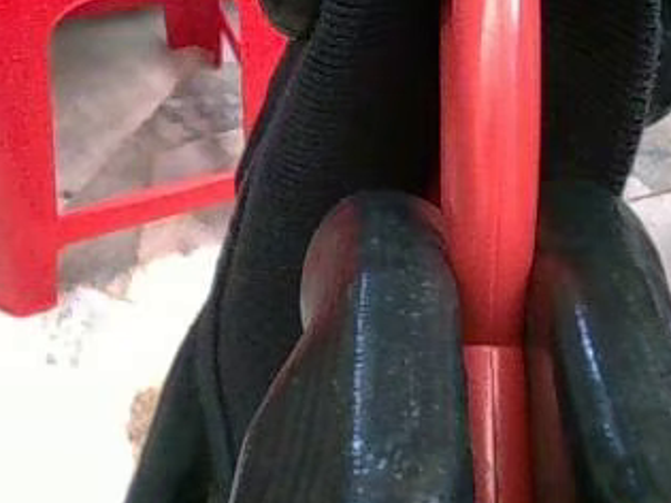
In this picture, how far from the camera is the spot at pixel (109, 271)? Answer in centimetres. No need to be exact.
96 cm
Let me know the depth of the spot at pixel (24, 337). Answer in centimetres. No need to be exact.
89 cm
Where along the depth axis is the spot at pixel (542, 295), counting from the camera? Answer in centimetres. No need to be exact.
7 cm
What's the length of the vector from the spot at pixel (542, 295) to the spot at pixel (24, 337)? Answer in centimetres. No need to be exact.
88 cm
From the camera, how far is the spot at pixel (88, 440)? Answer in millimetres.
854 mm
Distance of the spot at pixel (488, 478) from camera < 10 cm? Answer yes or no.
Yes
